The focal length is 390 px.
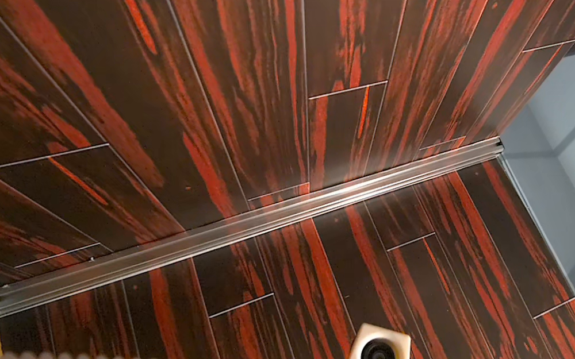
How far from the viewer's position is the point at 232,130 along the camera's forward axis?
0.54m

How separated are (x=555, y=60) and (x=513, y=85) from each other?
0.250ft

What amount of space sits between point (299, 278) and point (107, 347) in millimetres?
317

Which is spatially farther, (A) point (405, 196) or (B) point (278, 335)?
(A) point (405, 196)

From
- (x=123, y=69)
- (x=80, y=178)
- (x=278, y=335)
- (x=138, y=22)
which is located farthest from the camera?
(x=278, y=335)

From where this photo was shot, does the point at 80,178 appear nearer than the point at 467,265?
Yes

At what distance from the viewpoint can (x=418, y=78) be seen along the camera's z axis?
0.56 m

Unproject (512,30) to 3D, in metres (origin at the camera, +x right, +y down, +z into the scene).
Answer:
(0.312, -0.198, 0.517)

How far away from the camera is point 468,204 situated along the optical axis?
2.520 feet

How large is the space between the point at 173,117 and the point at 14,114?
0.420 feet

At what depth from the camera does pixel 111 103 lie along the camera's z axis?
0.46 meters

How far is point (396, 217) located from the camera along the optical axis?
0.77 meters

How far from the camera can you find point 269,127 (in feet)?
1.84

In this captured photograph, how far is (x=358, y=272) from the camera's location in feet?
2.35

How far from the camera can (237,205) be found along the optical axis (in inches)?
28.54

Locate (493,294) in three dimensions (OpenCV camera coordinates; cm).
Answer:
(40.0, 20.6, 66.9)

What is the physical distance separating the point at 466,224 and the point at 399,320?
0.24 metres

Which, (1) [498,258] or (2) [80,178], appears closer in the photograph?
(2) [80,178]

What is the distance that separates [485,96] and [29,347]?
837mm

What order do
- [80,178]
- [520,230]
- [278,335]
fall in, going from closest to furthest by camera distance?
[80,178], [278,335], [520,230]

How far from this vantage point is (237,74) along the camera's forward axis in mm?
466

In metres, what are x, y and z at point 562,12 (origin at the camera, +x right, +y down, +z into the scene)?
(0.386, -0.226, 0.510)

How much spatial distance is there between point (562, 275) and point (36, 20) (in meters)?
0.84
